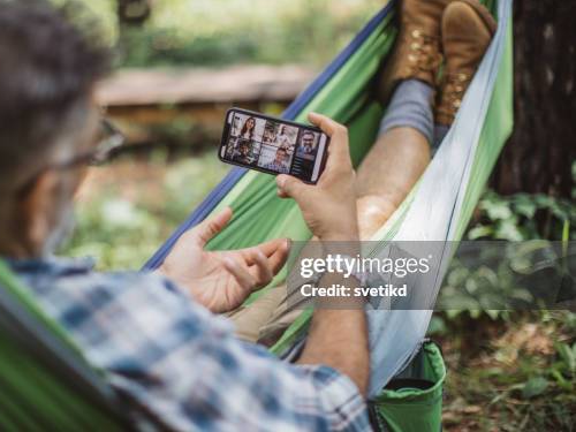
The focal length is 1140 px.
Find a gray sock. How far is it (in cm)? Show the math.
Position in the image: (410, 108)
Edge pixels: (408, 126), (415, 80)
Size in the image = √((415 − 408)² + (126 − 80)²) = 47 px
Real size ≈ 7.6 cm
Depth = focal length × real size ÷ size in the image = 1140 × 7.6 ÷ 47 = 184.3 cm
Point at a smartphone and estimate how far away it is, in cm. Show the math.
Position in the image: (273, 145)
Edge pixels: (224, 131), (325, 159)
Size in the image = √((325 − 224)² + (159 − 131)²) = 105 px
Real size ≈ 14.5 cm
Depth = focal length × real size ÷ size in the image = 1140 × 14.5 ÷ 105 = 157.4 cm
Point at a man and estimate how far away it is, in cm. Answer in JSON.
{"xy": [20, 204], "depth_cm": 119.2}
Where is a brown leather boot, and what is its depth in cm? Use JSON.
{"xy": [461, 51], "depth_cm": 189.4}
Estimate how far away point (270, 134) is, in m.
1.58
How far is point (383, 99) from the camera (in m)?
1.95
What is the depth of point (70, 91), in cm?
119.3
